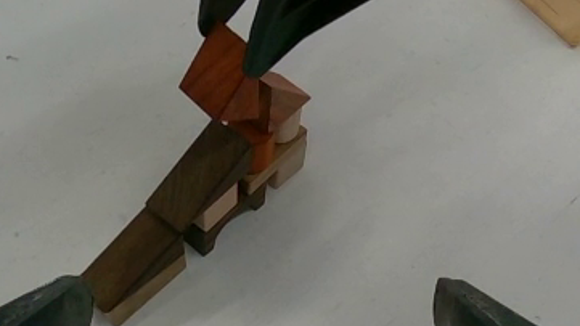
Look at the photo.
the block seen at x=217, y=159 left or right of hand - Left.
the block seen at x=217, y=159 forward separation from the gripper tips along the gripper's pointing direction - 17.4 cm.
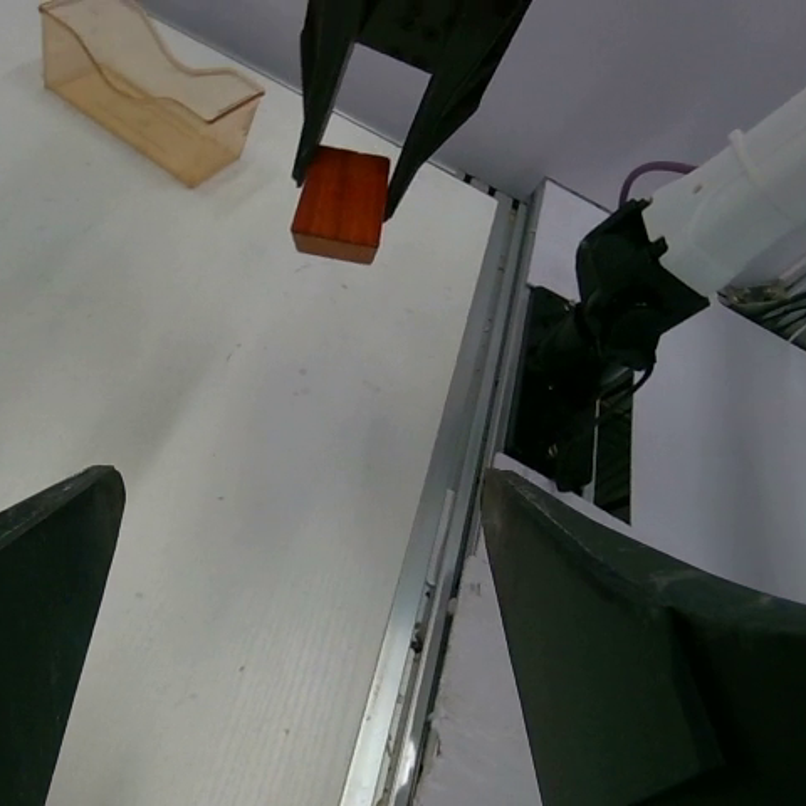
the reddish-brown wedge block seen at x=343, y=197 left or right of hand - Right.
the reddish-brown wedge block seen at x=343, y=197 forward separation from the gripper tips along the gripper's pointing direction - 12.4 cm.
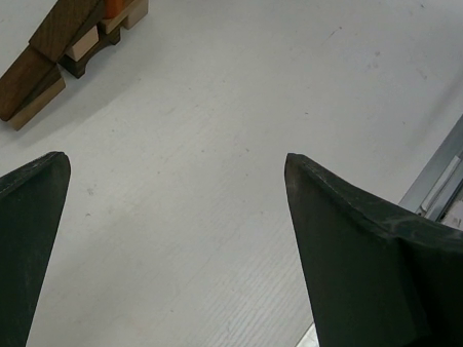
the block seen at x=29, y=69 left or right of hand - Left.
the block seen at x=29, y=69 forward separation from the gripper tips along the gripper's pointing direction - 15.2 cm.
